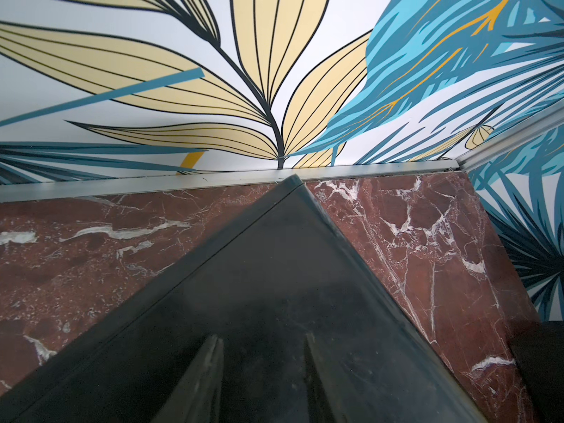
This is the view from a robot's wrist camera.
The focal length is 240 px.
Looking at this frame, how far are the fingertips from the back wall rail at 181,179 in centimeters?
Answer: 28cm
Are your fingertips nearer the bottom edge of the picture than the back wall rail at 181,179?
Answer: yes
